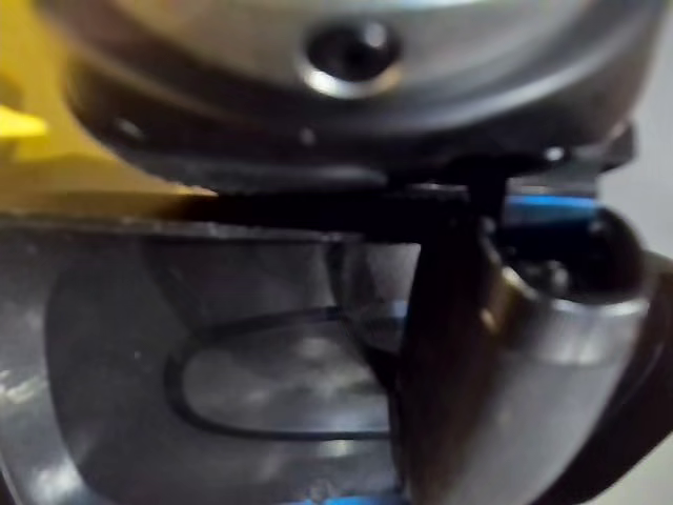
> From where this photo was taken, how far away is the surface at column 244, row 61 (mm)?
39mm.
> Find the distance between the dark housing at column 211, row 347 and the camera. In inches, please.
4.4in.
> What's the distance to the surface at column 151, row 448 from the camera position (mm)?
120mm.
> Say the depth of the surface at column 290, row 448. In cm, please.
11.7cm.
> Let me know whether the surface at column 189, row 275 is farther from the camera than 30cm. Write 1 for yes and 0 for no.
0
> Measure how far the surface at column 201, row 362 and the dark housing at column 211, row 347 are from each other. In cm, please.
0.7cm.
